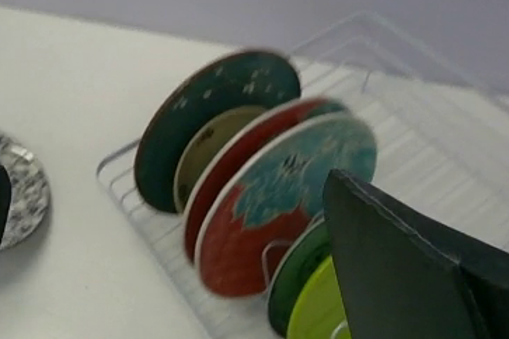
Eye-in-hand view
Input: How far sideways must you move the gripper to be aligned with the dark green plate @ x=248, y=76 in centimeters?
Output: right: 6.9 centimetres
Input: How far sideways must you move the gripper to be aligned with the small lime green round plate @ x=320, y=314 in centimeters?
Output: right: 12.2 centimetres
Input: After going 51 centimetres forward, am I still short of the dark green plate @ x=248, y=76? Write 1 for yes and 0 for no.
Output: 0
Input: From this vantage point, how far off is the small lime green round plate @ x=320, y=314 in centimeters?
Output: around 47.1 centimetres
